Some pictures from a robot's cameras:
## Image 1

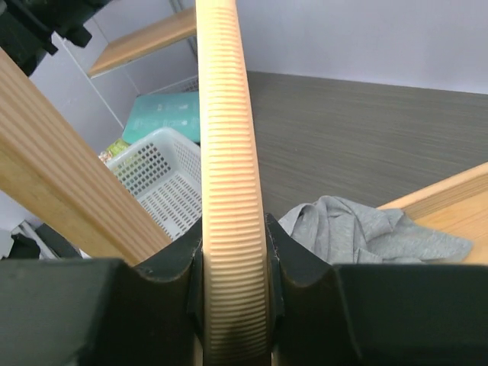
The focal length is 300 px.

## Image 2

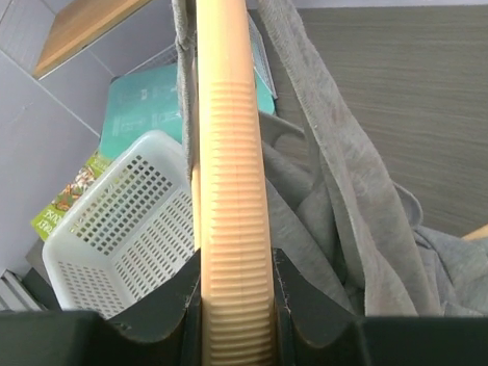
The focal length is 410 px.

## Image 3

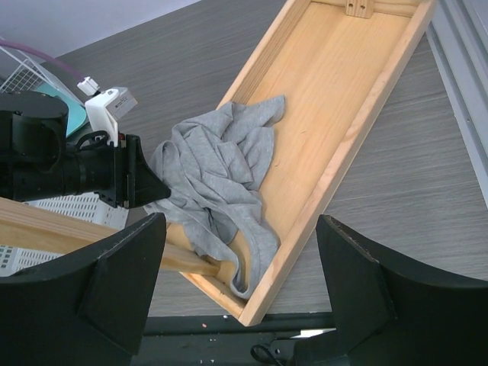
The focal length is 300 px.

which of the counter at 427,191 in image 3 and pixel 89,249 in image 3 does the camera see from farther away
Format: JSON {"answer": "counter at 427,191 in image 3"}
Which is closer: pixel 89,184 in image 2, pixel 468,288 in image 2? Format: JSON {"answer": "pixel 468,288 in image 2"}
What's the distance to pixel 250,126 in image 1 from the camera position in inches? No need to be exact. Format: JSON {"answer_in": 4}
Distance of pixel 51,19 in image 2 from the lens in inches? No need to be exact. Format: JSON {"answer_in": 30}
